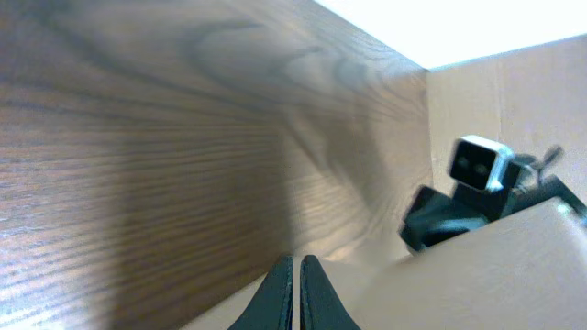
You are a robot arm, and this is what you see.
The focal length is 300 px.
I want the depth gap: how far behind the spot at 18,44 is the spot at 128,64?
a. 11 cm
b. 4 cm
c. 3 cm
d. 7 cm
b. 4 cm

Report the depth value at the spot at 326,39.
a. 9 cm
b. 19 cm
c. 41 cm
d. 85 cm
c. 41 cm

Of the spot at 25,263 and the spot at 489,94, which lies nearer to the camera?
a. the spot at 25,263
b. the spot at 489,94
a. the spot at 25,263

What distance separates the spot at 25,263 from the spot at 458,41?
a. 16 cm
b. 28 cm
c. 82 cm
d. 48 cm
c. 82 cm

Estimate, in the real 3D scene, the distance from the spot at 326,39 to the spot at 18,44.
a. 104 cm
b. 71 cm
c. 49 cm
d. 33 cm
d. 33 cm

i need the depth for the spot at 458,41
a. 147 cm
b. 101 cm
c. 69 cm
c. 69 cm

